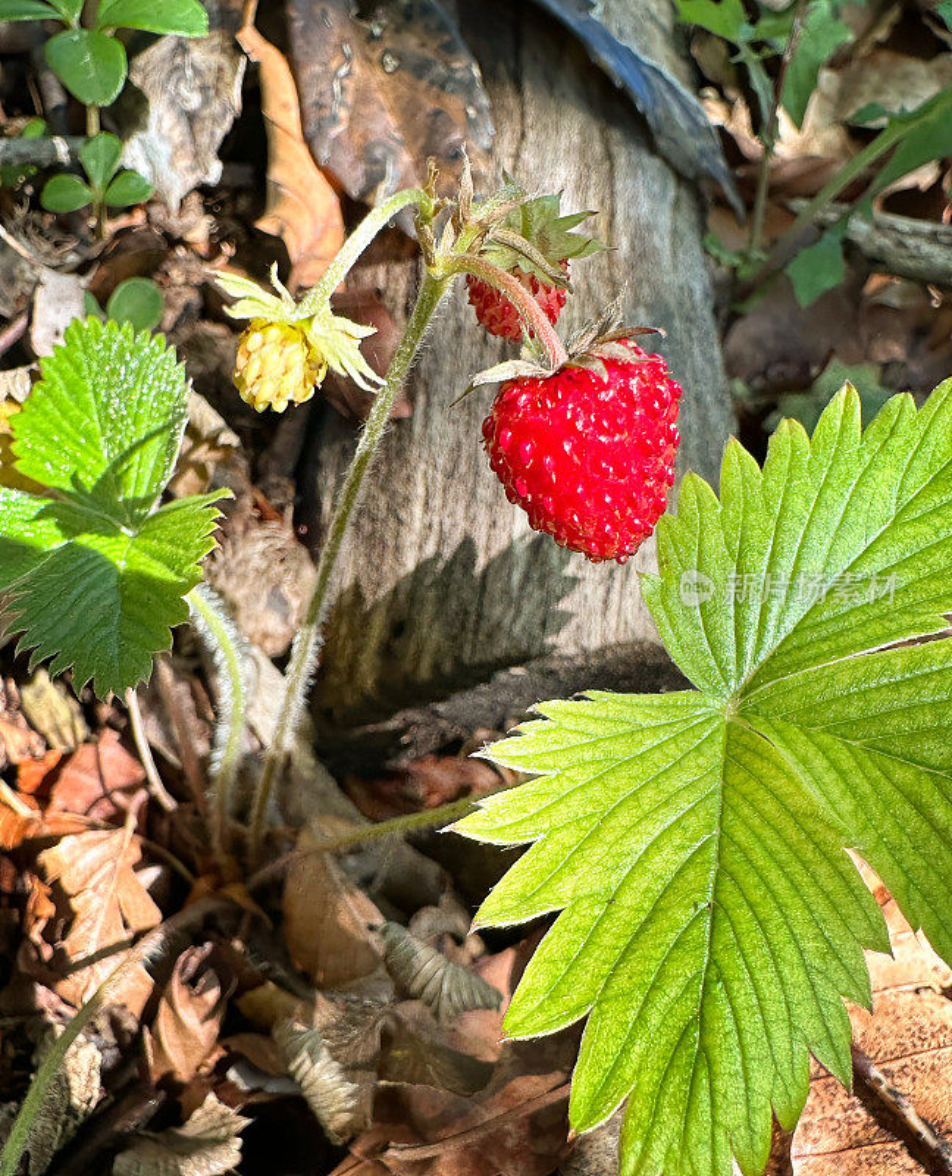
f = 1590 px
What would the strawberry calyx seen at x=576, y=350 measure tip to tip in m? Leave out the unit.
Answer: 0.015
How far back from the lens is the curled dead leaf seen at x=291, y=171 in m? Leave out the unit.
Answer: 0.152
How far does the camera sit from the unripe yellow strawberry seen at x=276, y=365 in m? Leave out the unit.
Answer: 0.111
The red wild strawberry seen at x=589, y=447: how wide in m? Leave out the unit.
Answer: 0.013
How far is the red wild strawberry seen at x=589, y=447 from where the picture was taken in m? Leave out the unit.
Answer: 0.111
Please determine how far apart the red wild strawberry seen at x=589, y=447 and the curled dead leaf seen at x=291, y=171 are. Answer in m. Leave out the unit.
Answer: 0.056
